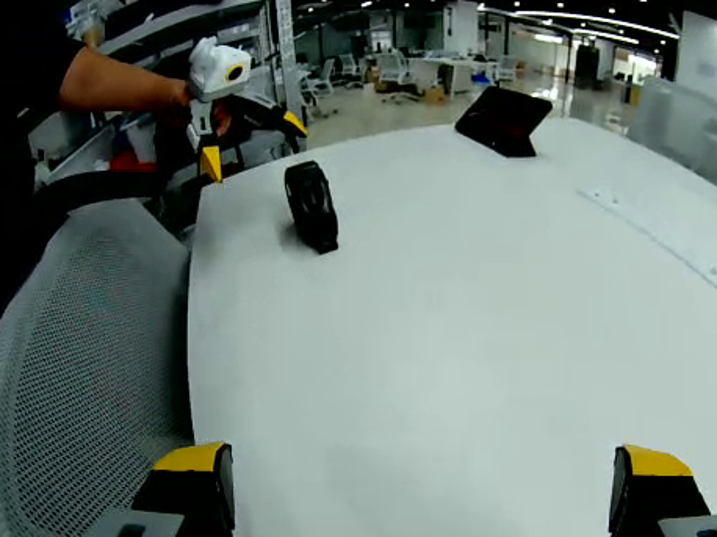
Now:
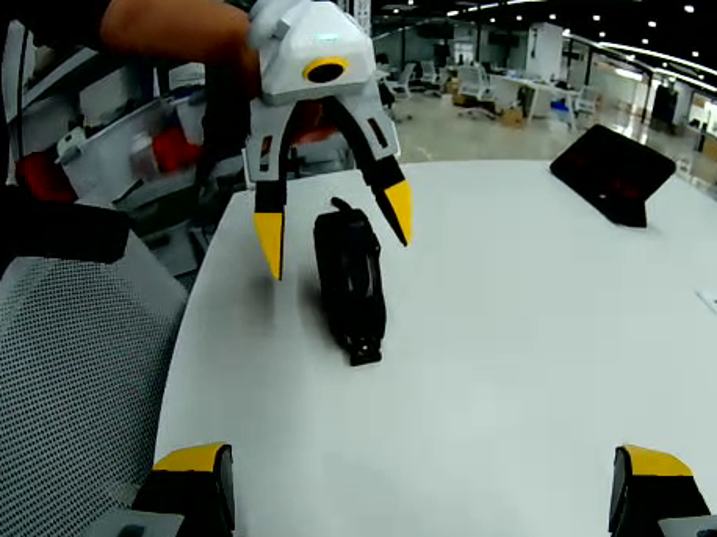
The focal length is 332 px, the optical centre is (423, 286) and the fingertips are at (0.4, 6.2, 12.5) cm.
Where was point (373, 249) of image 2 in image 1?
[324, 179]
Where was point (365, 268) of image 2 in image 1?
[321, 189]
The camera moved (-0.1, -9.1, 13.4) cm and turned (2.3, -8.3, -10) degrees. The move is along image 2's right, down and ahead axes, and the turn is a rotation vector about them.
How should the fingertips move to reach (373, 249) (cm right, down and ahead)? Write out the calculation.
In image 1: (324, 179)
Lens distortion: too large to triangulate
Depth by eye ≈ 23.7 cm
Right of the camera = (x - centre x) * depth / focal length = (373 - 423) * 23.7 / 332 = -3.6 cm
Down from the camera = (y - centre y) * depth / focal length = (249 - 286) * 23.7 / 332 = -2.6 cm
Offset = (right, down, depth) - fingertips = (-3.6, -2.6, 23.7) - (0.4, 6.2, 12.5) = (-4.0, -8.8, 11.2) cm
Between the fingers? no
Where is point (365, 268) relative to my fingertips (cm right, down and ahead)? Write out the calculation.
In image 1: (321, 189)
Lens distortion: too large to triangulate
Depth by eye ≈ 23.4 cm
Right of the camera = (x - centre x) * depth / focal length = (365 - 423) * 23.4 / 332 = -4.1 cm
Down from the camera = (y - centre y) * depth / focal length = (268 - 286) * 23.4 / 332 = -1.3 cm
Offset = (right, down, depth) - fingertips = (-4.1, -1.3, 23.4) - (0.4, 6.2, 12.5) = (-4.5, -7.5, 10.9) cm
Between the fingers? no
